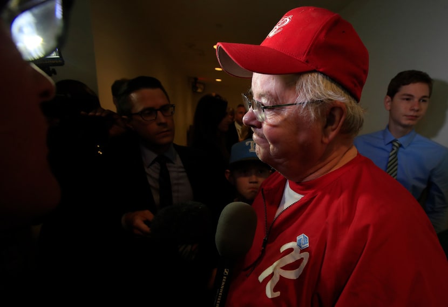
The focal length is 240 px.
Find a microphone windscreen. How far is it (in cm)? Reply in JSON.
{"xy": [235, 230], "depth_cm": 41.6}
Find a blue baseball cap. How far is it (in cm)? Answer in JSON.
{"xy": [243, 151], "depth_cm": 78.6}
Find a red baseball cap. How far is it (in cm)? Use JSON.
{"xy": [303, 49], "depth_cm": 38.8}
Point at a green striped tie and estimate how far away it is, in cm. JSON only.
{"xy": [393, 159], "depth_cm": 95.4}
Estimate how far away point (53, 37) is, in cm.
25.3
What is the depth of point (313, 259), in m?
0.37
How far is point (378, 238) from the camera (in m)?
0.34
